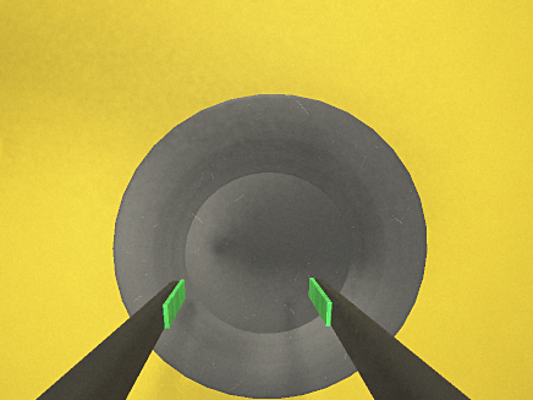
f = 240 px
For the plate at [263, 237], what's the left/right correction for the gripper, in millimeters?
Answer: right: 15
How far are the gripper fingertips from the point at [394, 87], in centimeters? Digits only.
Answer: 19.5
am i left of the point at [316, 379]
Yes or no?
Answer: yes
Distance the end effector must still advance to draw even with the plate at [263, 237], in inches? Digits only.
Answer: 3.0
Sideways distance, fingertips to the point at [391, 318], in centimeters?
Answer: right: 12.3
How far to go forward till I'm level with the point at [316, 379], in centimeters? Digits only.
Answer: 5.9
